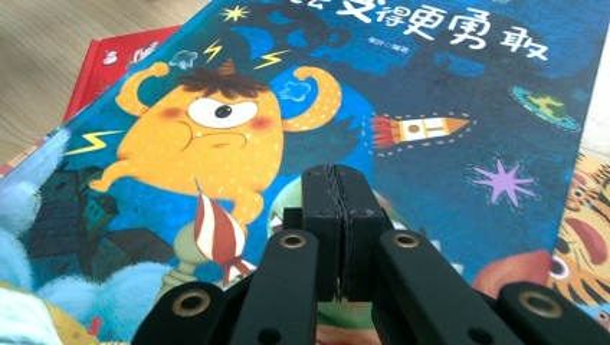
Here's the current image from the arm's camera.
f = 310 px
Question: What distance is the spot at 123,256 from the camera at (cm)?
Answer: 12.1

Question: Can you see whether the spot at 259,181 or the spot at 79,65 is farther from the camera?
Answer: spot at 79,65

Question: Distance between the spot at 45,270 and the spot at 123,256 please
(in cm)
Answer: 3.1

